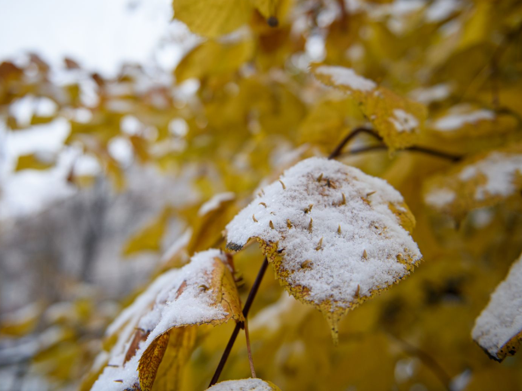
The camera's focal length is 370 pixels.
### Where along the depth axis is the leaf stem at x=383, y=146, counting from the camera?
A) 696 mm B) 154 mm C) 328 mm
B) 154 mm

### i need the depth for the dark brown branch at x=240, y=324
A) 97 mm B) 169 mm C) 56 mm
A) 97 mm

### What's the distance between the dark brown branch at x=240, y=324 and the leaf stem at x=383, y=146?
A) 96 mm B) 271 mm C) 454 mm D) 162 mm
A) 96 mm

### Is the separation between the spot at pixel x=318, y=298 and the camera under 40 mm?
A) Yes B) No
B) No

